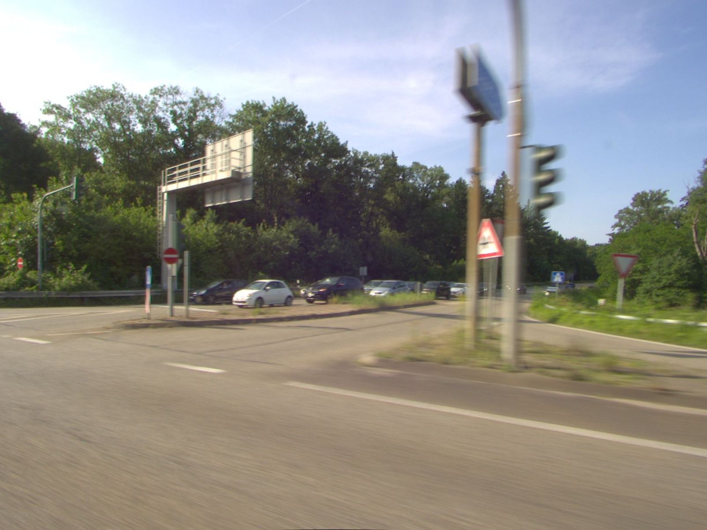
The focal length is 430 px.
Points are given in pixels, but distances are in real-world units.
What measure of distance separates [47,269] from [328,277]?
25.3 metres

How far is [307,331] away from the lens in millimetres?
13900

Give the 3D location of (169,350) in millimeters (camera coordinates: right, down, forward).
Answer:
(-3999, 1784, 9194)

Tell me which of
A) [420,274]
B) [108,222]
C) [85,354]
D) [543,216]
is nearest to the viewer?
[543,216]

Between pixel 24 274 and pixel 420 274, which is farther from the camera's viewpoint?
pixel 420 274

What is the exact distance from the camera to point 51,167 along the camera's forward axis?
45939 mm

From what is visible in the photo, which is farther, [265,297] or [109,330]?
[265,297]

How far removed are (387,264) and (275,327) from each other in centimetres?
4523

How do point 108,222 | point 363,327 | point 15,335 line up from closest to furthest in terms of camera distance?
1. point 15,335
2. point 363,327
3. point 108,222

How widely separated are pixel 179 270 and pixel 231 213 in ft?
63.4

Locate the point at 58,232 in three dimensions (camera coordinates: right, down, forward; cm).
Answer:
(-1808, -196, 2580)

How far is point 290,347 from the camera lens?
33.3 feet

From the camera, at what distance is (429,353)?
8275mm

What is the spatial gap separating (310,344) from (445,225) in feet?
187

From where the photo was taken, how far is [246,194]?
23.1m

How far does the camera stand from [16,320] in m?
14.5

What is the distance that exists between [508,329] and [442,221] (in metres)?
62.1

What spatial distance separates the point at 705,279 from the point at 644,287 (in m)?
9.47

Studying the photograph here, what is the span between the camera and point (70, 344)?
380 inches

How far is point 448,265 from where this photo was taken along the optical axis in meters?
69.1

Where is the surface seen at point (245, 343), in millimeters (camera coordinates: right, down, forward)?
(-2706, 1884, 10683)

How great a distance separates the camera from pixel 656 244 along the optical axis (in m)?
79.6

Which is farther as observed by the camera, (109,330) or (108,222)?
(108,222)
